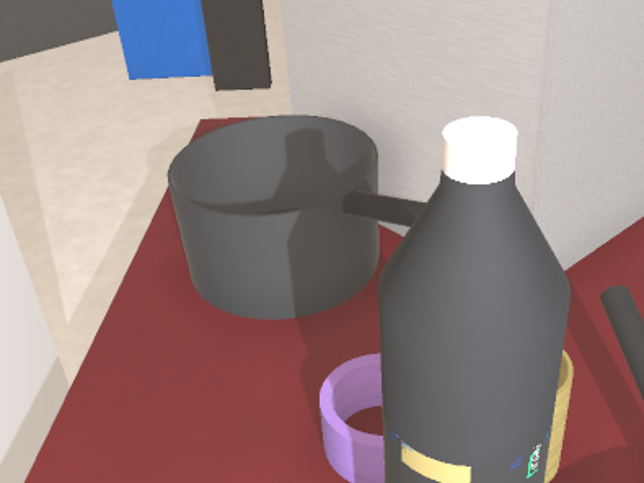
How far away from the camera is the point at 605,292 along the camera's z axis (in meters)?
0.621

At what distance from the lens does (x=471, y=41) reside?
65.7 cm

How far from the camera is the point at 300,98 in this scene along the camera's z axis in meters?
0.873

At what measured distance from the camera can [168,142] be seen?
2891mm

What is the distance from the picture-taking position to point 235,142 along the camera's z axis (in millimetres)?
834

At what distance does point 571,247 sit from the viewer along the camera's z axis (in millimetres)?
754

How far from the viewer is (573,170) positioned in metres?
0.699

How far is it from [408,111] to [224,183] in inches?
8.55

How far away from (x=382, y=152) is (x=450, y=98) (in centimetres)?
12.0

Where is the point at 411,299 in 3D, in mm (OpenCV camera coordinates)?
(40, 26, 352)

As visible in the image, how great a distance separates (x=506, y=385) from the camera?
1.162ft

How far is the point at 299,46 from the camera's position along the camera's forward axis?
32.93 inches

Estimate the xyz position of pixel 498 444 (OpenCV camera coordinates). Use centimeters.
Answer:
(8.3, 9.6, 37.5)

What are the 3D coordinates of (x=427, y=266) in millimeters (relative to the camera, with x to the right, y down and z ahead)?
(46, 11, 346)
